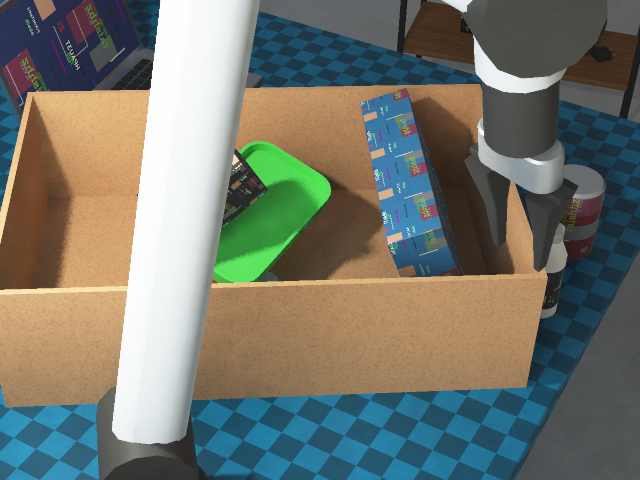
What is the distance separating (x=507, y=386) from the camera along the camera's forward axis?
1.347 meters

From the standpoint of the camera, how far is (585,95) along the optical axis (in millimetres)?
3384

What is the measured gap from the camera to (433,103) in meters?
1.559

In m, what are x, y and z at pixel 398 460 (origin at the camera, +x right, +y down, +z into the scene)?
(0.086, 0.241, 1.260)

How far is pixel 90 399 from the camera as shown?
1.308 metres

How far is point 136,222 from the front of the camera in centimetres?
94.6

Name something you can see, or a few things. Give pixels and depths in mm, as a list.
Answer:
- box (409, 190): 1346 mm

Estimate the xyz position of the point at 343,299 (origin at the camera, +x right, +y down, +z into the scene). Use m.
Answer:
(0.025, 0.064, 1.241)

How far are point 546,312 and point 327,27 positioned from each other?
7.769 feet

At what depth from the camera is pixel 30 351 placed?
1255 mm

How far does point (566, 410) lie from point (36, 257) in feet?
4.307

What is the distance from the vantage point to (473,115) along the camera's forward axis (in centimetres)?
156.5

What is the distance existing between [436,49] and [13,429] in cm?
193.7

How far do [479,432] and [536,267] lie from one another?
1.056 ft

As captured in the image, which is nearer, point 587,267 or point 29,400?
point 29,400

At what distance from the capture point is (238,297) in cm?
122.8

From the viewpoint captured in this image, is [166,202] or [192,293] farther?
[192,293]
